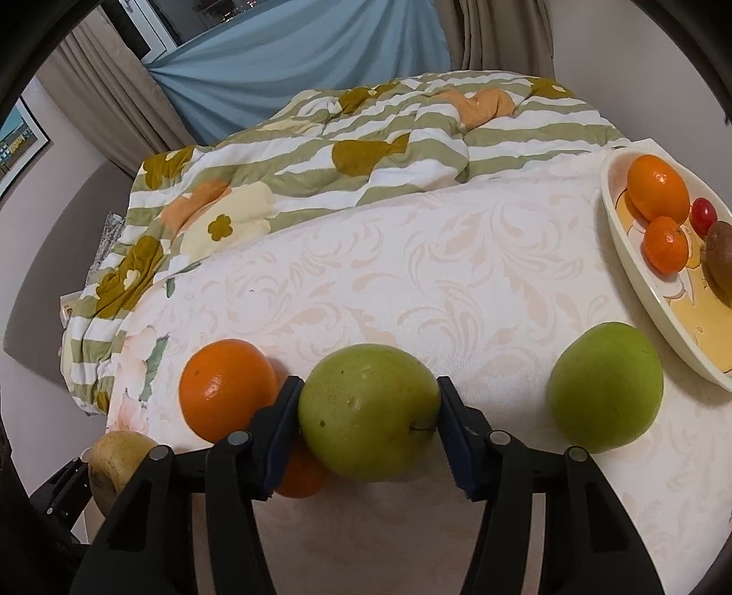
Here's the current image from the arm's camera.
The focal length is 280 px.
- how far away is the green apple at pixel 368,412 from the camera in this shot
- ~8.5 centimeters
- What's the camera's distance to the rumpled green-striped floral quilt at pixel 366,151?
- ~51.0 centimeters
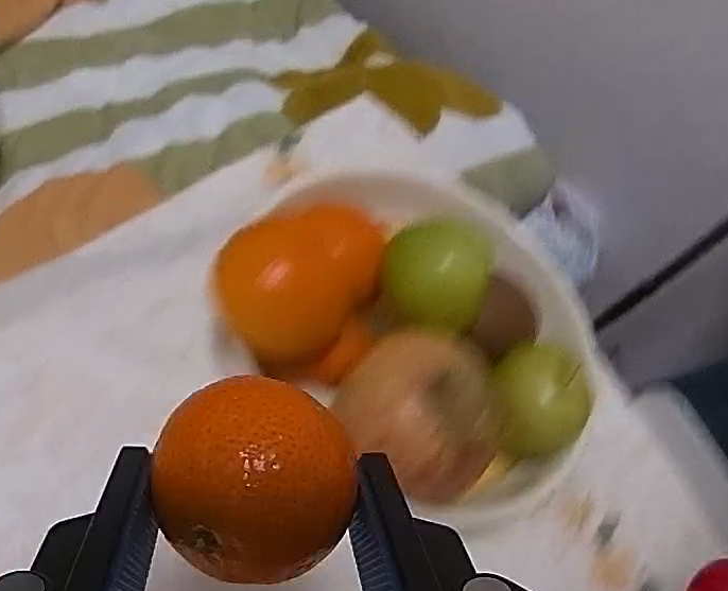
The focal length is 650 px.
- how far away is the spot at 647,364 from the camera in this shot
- ~92.1 centimeters
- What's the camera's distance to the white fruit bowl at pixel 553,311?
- ~36.0 centimeters
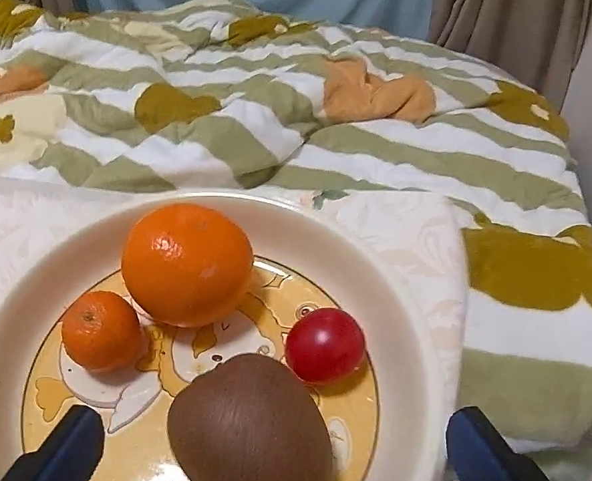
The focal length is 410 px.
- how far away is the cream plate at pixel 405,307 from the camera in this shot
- ~16.3 centimeters
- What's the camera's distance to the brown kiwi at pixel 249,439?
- ~11.4 centimeters
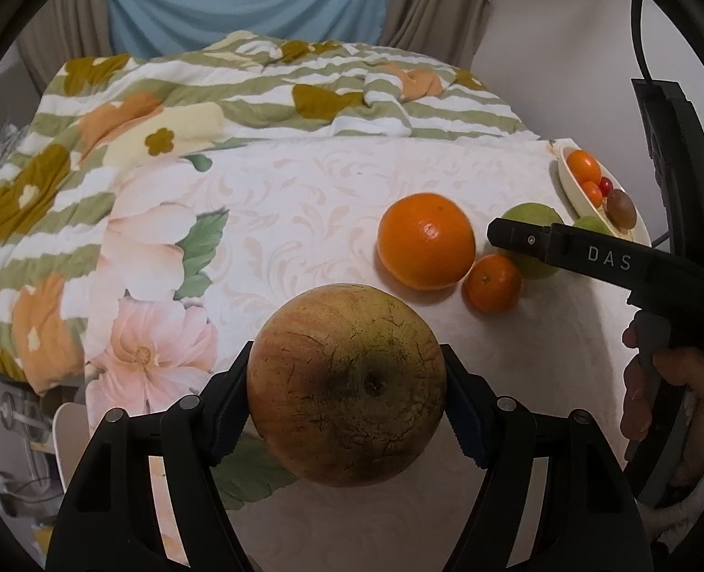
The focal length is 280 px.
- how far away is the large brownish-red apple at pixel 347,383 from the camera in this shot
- ~7.1 centimeters
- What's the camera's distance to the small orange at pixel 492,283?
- ~15.2 centimeters
